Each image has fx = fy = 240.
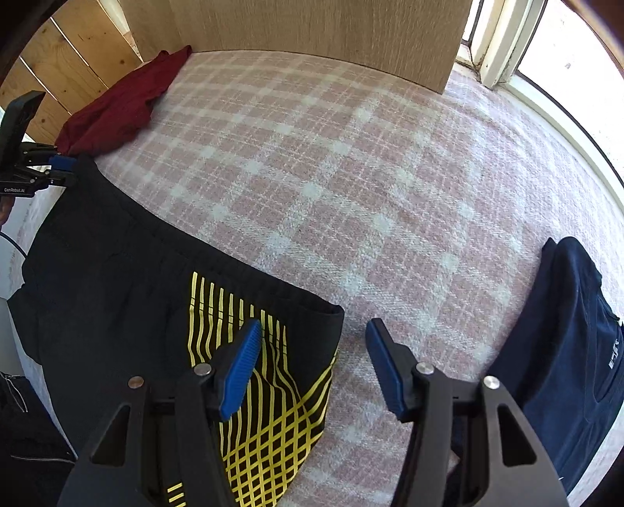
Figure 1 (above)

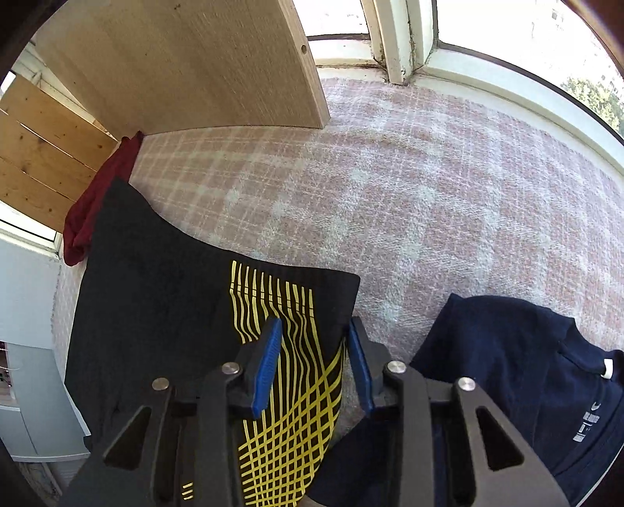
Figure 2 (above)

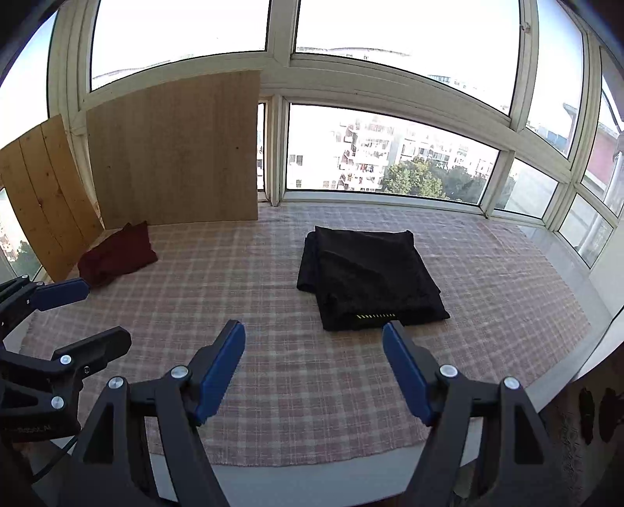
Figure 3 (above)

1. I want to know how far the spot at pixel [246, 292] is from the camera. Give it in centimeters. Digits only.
43.2
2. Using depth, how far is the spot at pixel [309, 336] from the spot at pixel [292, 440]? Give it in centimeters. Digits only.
16.9
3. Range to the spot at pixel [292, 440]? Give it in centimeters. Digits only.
24.8
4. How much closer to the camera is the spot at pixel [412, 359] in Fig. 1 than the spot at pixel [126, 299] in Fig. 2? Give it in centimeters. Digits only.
10.6
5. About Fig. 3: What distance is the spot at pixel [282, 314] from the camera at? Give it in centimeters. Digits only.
40.1
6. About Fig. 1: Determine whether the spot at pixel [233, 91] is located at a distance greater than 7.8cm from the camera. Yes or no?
Yes.
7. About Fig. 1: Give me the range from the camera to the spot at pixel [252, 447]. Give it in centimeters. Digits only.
10.6
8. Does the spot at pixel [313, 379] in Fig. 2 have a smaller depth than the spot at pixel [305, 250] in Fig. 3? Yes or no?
Yes.
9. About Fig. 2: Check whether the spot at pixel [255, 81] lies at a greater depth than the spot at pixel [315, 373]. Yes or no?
Yes.
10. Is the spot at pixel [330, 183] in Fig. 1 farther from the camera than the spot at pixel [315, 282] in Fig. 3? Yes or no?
No.
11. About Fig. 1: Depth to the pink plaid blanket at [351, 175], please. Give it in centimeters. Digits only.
14.5
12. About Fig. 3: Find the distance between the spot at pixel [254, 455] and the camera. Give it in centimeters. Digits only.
22.6
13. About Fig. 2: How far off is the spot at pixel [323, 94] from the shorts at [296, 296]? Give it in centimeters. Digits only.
15.0
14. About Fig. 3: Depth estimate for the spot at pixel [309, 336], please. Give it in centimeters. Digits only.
37.4
